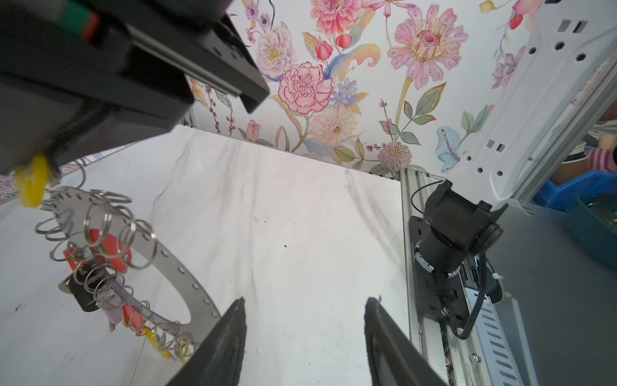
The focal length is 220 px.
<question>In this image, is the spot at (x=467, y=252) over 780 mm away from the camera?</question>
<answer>No</answer>
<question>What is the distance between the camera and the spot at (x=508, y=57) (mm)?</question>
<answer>458 mm</answer>
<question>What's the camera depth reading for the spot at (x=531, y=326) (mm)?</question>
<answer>325 mm</answer>
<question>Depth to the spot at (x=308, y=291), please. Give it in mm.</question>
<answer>327 mm</answer>
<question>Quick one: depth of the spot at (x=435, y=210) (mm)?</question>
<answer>323 mm</answer>
